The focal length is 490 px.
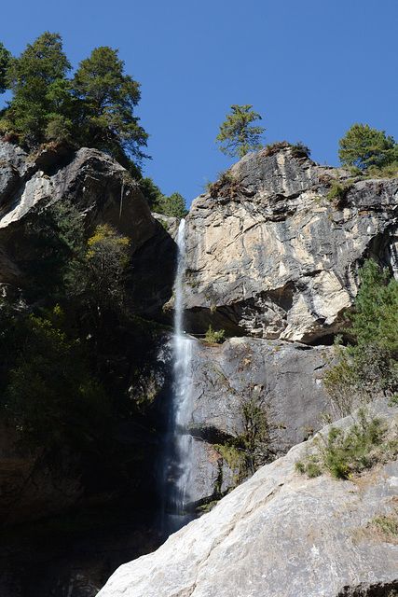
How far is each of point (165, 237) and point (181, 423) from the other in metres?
11.1

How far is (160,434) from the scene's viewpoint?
17.5 m

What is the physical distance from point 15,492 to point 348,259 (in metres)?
14.4

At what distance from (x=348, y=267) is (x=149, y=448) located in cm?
1037

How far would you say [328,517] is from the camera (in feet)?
24.6

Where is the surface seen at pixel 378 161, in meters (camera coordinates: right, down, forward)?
(11.01, -8.36, 29.78)

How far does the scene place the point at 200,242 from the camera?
2391 centimetres

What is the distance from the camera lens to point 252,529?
25.7 ft

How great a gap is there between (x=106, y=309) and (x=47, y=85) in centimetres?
1336

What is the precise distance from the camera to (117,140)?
27.0 metres

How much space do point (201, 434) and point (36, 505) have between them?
5.75 metres

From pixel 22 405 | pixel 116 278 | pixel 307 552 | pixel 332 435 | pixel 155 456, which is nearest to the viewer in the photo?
pixel 307 552

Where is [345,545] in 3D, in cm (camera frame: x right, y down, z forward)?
(207, 349, 690)

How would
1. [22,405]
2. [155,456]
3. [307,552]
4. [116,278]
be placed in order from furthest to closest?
[116,278]
[155,456]
[22,405]
[307,552]

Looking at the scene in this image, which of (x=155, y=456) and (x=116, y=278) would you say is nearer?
(x=155, y=456)

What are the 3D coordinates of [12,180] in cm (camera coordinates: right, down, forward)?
(-861, -545, 2248)

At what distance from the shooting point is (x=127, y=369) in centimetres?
1984

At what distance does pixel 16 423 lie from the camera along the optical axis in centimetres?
1311

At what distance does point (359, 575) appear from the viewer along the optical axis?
6406mm

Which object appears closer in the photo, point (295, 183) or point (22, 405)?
point (22, 405)

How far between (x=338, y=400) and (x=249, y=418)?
10.4 ft

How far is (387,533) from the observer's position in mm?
6902

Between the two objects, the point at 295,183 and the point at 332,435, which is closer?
the point at 332,435
